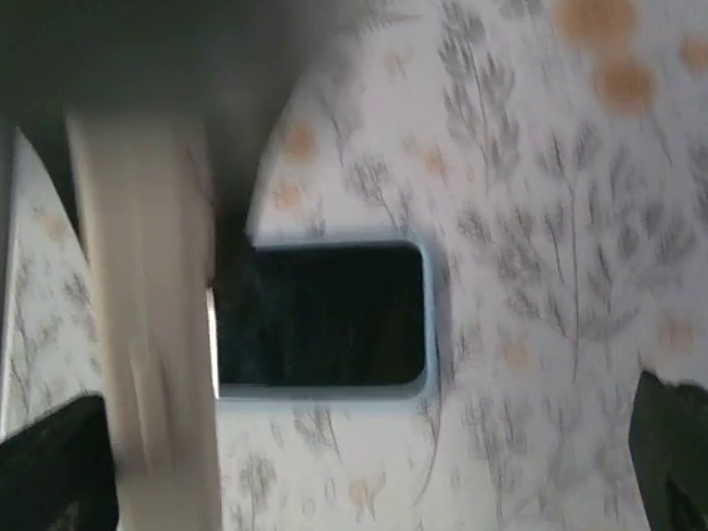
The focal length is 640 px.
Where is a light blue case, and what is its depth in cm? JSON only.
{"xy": [238, 399], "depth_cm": 29.4}
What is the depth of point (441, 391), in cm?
27.9
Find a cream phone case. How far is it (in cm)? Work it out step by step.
Position in the image: (146, 217)
Edges: (100, 336), (207, 321)
Span in pixels = √((207 − 100)² + (336 − 321)²) = 108 px
Actual span ≈ 1.2 cm
Depth = focal length × actual span / span in pixels = 640 × 1.2 / 108 = 7.1 cm
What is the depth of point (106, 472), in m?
0.09
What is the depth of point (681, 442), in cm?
8.9
